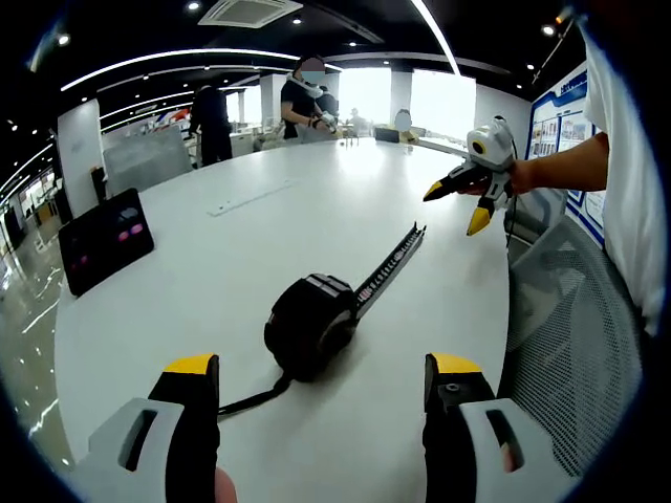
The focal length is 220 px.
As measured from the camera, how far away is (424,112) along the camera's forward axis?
14.260 feet

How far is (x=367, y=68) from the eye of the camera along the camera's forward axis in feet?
14.208

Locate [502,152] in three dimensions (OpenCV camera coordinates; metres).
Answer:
(0.269, -0.160, 0.238)

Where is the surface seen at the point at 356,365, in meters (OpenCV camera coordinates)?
(0.026, 0.107, 0.195)

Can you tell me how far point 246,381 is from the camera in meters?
0.173

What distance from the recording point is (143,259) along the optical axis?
31.3 cm

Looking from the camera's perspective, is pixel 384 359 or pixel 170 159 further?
pixel 170 159

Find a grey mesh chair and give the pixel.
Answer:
(571, 346)

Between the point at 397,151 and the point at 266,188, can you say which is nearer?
the point at 266,188

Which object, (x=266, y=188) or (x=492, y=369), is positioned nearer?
(x=492, y=369)

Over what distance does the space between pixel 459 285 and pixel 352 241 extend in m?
0.190

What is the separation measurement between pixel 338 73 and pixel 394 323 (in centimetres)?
689.7

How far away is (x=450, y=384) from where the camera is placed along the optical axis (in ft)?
0.257

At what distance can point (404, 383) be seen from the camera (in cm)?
17.7

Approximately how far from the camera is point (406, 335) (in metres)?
0.222

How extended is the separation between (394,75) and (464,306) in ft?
20.632

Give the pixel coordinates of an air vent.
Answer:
(251, 12)

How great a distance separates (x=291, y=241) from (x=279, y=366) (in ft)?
0.727

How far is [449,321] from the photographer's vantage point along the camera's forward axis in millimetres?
236
